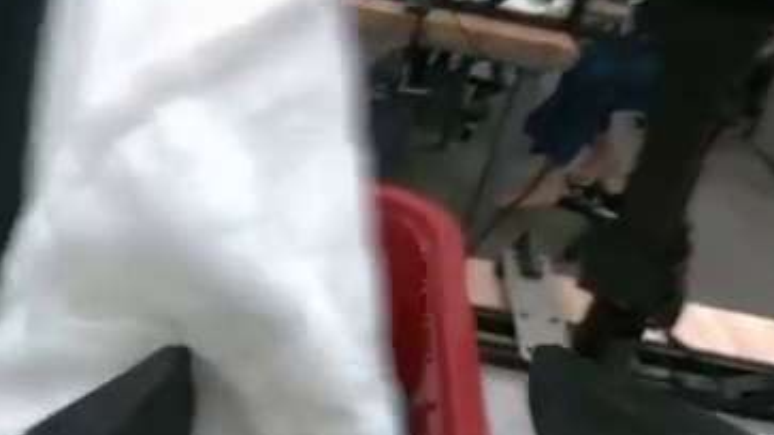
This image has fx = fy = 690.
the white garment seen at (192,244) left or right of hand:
Left.
